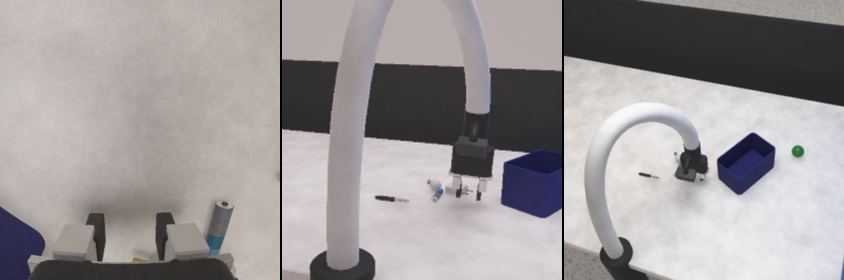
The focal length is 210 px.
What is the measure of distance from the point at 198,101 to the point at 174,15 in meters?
0.058

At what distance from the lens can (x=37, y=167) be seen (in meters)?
0.129

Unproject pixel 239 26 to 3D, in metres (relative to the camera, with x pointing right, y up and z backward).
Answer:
(0.070, 0.078, -0.124)

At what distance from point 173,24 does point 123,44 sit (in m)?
0.034

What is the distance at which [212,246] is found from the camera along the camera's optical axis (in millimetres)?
139

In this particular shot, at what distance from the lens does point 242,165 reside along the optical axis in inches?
5.64

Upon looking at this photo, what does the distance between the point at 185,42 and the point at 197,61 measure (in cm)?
1.4

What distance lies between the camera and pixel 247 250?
16.2 centimetres

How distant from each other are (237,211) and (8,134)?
175 millimetres

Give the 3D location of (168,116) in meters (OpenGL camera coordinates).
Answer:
(0.018, 0.015, -0.131)

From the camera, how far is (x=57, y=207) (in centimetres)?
13.6

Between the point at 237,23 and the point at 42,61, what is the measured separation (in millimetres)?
132

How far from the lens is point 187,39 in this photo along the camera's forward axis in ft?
0.403

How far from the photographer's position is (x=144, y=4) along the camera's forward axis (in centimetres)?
11.6

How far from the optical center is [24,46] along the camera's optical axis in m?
0.113

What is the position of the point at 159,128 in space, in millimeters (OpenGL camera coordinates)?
(12, 7, -132)

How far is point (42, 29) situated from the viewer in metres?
0.112
